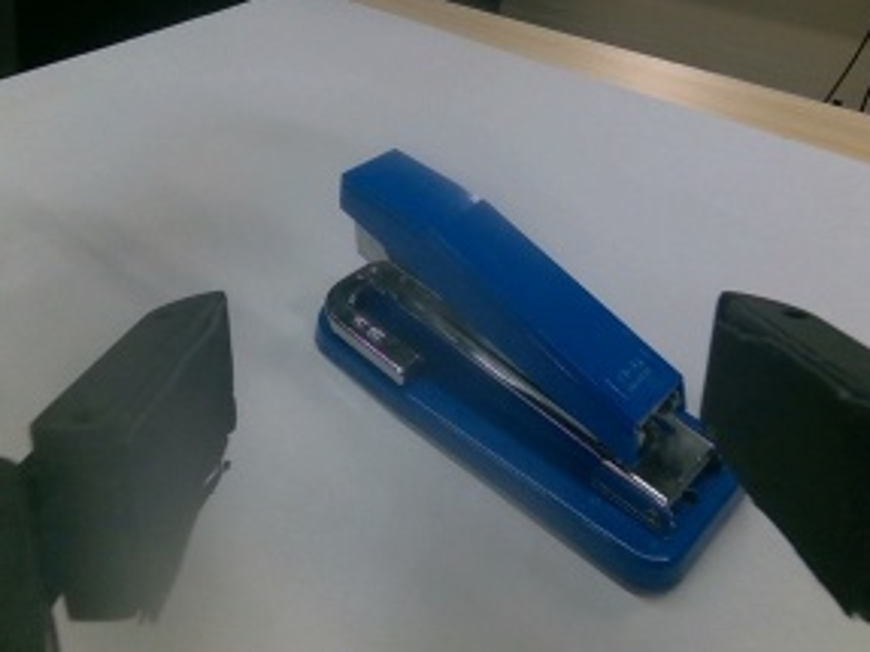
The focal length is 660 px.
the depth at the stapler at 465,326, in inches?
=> It's 7 inches away.
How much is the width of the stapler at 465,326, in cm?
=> The stapler at 465,326: about 6 centimetres.
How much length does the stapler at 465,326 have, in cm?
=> Approximately 13 centimetres.
